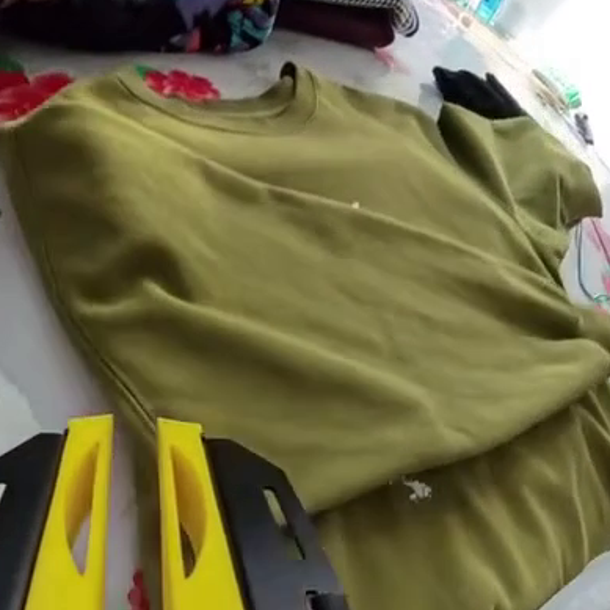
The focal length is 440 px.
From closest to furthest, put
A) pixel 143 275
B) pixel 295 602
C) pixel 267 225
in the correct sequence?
pixel 295 602 < pixel 143 275 < pixel 267 225

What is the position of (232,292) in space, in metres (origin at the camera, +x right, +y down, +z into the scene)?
(-0.045, -0.009, 0.284)

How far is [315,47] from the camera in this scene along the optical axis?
63.4 cm

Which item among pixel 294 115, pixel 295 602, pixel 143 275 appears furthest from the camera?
pixel 294 115

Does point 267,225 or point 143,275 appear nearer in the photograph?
point 143,275

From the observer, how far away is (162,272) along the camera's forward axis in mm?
257

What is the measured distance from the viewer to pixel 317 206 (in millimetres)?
373

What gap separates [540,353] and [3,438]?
0.477m

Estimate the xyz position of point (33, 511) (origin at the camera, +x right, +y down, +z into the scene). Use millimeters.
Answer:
(-52, 40, 68)

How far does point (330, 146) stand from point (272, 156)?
0.078 meters

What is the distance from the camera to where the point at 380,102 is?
1.874 feet

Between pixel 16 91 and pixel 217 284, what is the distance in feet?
0.899

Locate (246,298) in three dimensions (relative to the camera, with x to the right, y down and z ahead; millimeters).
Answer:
(-37, -5, 288)

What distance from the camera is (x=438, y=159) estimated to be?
22.02 inches

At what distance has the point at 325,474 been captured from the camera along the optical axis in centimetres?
24.6

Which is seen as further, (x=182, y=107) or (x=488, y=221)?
(x=488, y=221)

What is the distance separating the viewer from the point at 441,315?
1.269ft

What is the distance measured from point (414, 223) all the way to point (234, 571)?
15.86 inches

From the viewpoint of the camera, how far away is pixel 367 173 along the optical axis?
1.443 ft

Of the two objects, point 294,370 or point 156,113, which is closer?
point 294,370

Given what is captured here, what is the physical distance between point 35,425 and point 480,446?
31.4 centimetres

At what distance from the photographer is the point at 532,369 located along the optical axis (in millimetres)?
422

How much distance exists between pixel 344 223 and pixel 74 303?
0.233 meters
